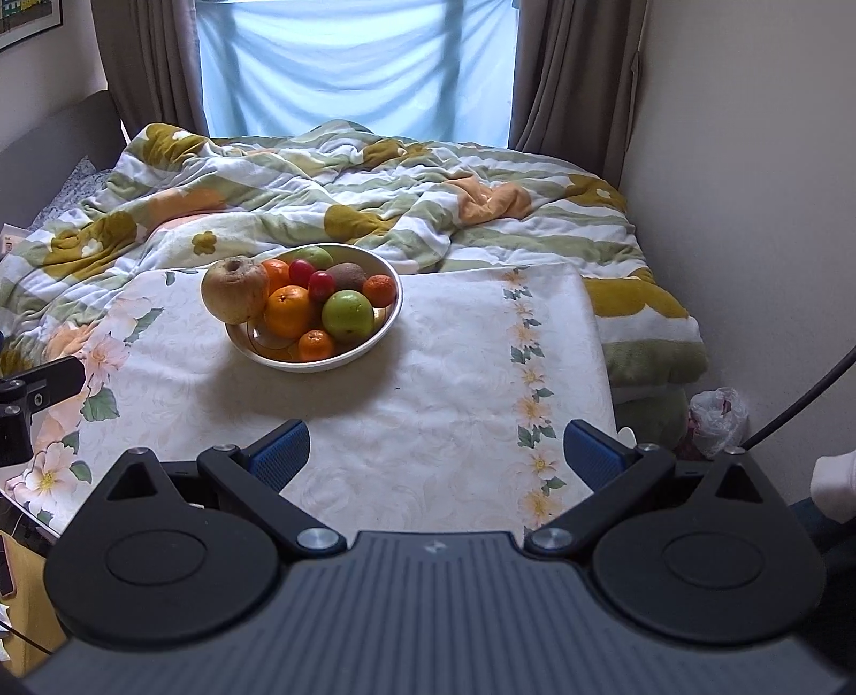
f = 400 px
Guess how far the green apple at (x=346, y=315) is from the lens. Give it in mm. Answer: The camera is 374 mm from the green apple at (x=346, y=315).
Grasp planning: width of the green apple at (x=346, y=315), in mm? Answer: I'd put it at 51 mm.
Need the farther of the kiwi at (x=349, y=276) and the white plastic bag at (x=720, y=414) from the camera. Answer: The farther one is the white plastic bag.
